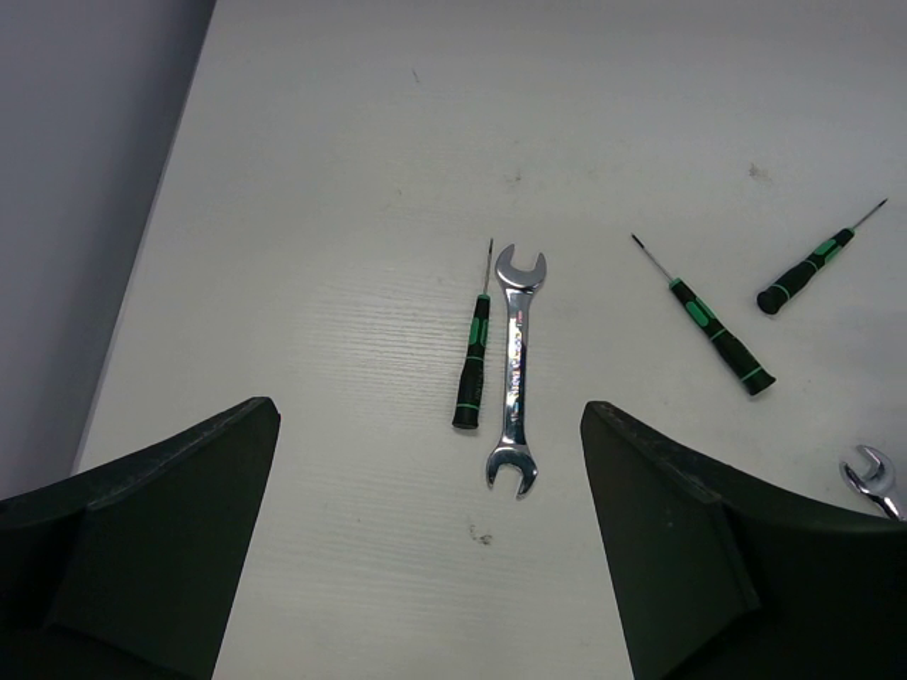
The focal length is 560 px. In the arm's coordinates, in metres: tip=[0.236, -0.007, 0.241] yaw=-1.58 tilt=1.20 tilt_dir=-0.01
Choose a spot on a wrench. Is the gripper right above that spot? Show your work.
Wrench: at (876, 485)
Going straight down, the gripper lands at: (443, 482)
Offset right in the image ≈ 0.288 m
Offset up in the image ≈ -0.002 m
Image right, in the arm's axes = (cos(yaw), sin(yaw)) = (cos(-1.58), sin(-1.58)) = (-0.009, -1.000)
Image up, in the arm's axes = (-sin(yaw), cos(yaw)) = (1.000, -0.009)
Move = offset right × image right + offset up × image up = 0.288 × (-0.009, -1.000) + (-0.002) × (1.000, -0.009) = (-0.005, -0.288) m
Goal = tip + move = (0.236, -0.007) + (-0.005, -0.288) = (0.231, -0.295) m
Length of the move = √((-0.005)² + (-0.288)²) = 0.288 m
Lined up (within 0.02 m)? 0.288 ≥ 0.02, so no
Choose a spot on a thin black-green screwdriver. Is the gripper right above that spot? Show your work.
Thin black-green screwdriver: at (474, 369)
Going straight down, the gripper lands at: (443, 482)
Offset right in the image ≈ 0.021 m
Offset up in the image ≈ 0.074 m
Image right, in the arm's axes = (cos(yaw), sin(yaw)) = (cos(-1.58), sin(-1.58)) = (-0.009, -1.000)
Image up, in the arm's axes = (-sin(yaw), cos(yaw)) = (1.000, -0.009)
Move = offset right × image right + offset up × image up = 0.021 × (-0.009, -1.000) + 0.074 × (1.000, -0.009) = (0.074, -0.022) m
Goal = tip + move = (0.236, -0.007) + (0.074, -0.022) = (0.310, -0.029) m
Length of the move = √(0.074² + (-0.022)²) = 0.077 m
Lined up (within 0.02 m)? 0.077 ≥ 0.02, so no
